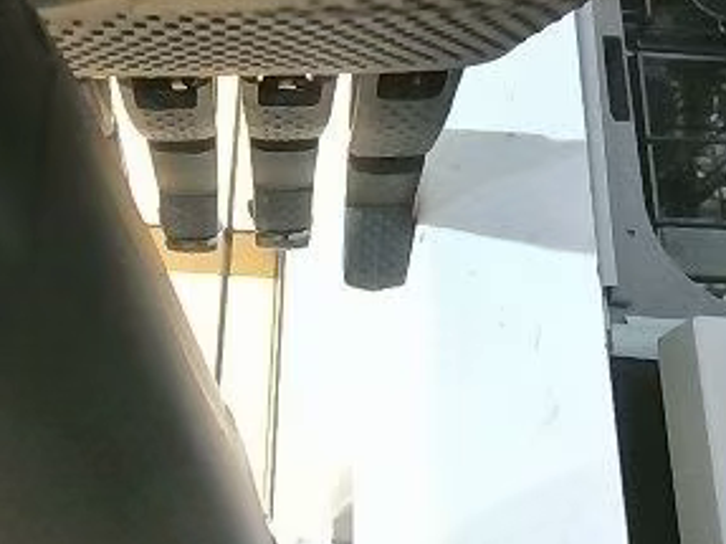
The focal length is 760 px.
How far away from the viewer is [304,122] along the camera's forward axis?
0.407 ft

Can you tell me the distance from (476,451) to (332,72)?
9.1cm

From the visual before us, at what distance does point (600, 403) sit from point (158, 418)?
0.382ft

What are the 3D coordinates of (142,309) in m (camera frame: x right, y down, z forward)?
(-0.018, 0.003, 0.062)

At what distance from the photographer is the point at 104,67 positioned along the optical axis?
0.08 metres

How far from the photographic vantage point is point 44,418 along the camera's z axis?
0.183 feet

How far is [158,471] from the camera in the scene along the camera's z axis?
0.212 ft

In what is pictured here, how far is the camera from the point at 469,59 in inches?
3.17

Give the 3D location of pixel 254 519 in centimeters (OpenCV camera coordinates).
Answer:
(-1.2, 2.7, 8.2)

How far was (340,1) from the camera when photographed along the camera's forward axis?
2.52 inches

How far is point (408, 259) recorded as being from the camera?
0.16m

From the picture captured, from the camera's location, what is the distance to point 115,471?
6.1cm

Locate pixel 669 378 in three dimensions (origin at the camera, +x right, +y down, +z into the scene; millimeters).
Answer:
(84, 31, 228)

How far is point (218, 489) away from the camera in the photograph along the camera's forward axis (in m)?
0.07
